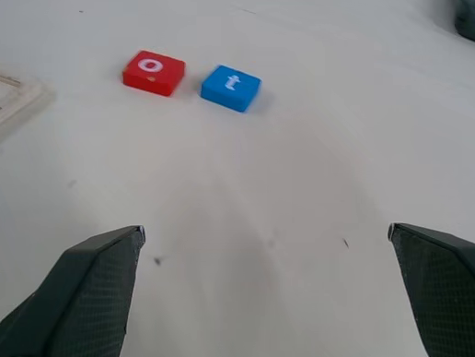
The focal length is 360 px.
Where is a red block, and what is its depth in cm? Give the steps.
Position in the image: (152, 72)
Edges: (127, 65), (179, 80)
Size in the image = sqrt((179 - 127)^2 + (80 - 65)^2) = 54 px
True size ≈ 3.4 cm
Distance = focal length * true size / size in the image = 360 * 3.4 / 54 = 22.7 cm
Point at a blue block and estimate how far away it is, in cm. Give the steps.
Position in the image: (230, 88)
Edges: (206, 79), (254, 97)
Size in the image = sqrt((254 - 206)^2 + (97 - 79)^2) = 51 px
True size ≈ 3.3 cm
Distance = focal length * true size / size in the image = 360 * 3.3 / 51 = 23.3 cm
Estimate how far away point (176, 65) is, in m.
0.238
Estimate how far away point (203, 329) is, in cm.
13.9
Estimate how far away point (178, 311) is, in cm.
14.2
